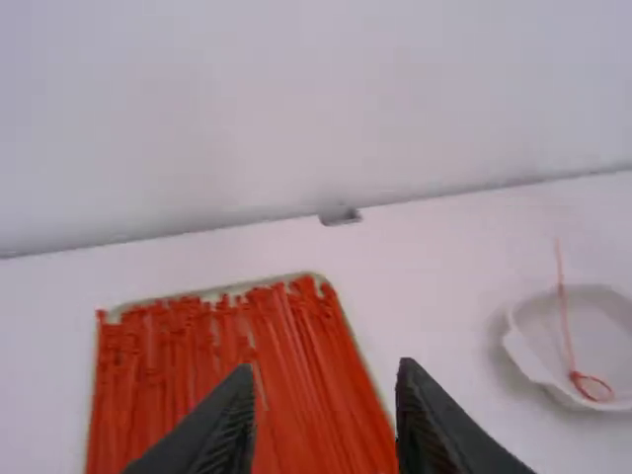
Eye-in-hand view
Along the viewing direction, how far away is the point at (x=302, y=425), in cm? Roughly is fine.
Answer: 35 cm.
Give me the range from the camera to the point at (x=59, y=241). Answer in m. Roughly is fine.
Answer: 0.50 m.
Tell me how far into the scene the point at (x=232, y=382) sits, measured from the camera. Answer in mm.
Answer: 79 mm.
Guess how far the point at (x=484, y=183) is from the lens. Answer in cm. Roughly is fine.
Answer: 72 cm.
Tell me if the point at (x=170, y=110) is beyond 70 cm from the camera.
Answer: No.
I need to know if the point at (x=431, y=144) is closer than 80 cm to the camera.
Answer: Yes.
